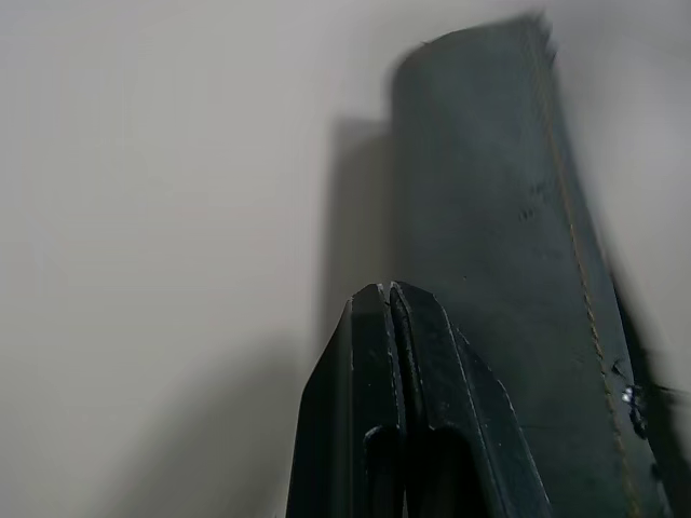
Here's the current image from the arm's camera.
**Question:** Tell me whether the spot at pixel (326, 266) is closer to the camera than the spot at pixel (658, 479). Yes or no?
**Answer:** no

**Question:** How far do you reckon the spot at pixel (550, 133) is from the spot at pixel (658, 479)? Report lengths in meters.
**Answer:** 0.081 m

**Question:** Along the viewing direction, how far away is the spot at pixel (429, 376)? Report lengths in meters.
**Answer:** 0.064 m

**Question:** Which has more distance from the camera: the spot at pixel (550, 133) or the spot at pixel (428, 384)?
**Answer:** the spot at pixel (550, 133)

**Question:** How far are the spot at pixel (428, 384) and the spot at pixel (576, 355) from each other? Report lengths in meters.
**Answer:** 0.038 m

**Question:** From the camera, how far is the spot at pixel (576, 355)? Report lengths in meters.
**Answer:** 0.082 m

